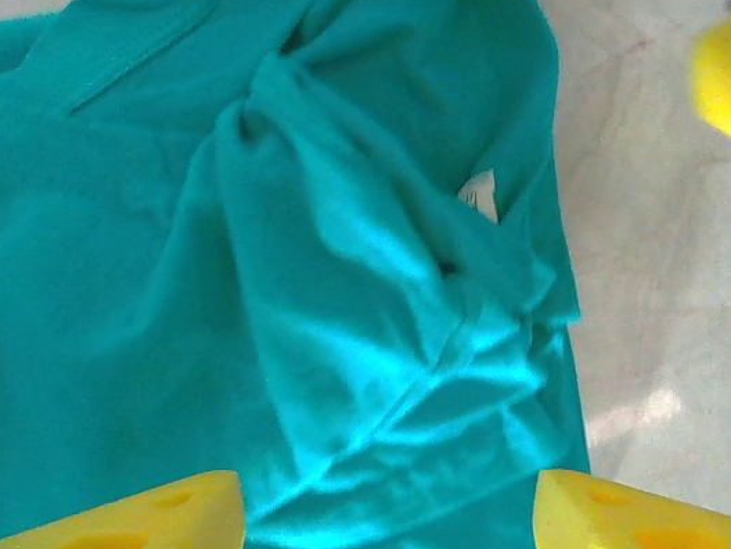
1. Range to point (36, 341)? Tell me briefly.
Roughly 16.7 centimeters.
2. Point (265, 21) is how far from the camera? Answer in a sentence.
The depth is 16.6 centimeters.
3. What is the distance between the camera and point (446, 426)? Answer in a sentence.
I'd say 16.7 centimeters.
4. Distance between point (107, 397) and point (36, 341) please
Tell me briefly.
Around 2.7 centimeters, point to point.
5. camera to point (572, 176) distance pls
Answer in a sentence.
It's about 18.2 centimeters away.
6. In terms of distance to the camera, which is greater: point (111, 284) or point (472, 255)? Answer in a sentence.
Point (111, 284) is deeper.
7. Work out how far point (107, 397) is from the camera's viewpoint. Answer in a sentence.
The camera is 16.7 centimeters from point (107, 397).
